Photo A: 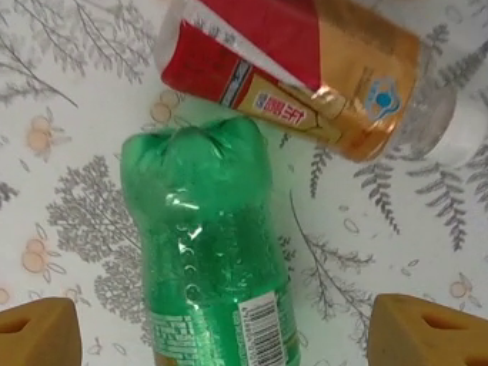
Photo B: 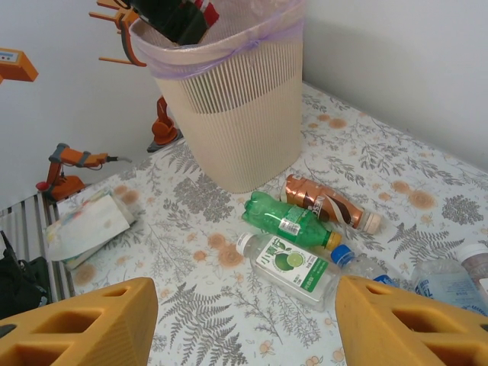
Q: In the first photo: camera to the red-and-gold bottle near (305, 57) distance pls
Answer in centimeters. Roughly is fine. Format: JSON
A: {"estimate_cm": 20}
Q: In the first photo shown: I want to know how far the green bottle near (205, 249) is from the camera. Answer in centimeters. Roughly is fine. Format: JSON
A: {"estimate_cm": 22}
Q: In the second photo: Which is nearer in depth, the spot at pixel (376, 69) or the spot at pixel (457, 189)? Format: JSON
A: {"estimate": "spot at pixel (457, 189)"}
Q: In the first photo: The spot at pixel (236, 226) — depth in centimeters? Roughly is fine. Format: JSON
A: {"estimate_cm": 22}
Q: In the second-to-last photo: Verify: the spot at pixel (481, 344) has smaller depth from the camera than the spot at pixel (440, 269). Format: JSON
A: {"estimate": true}
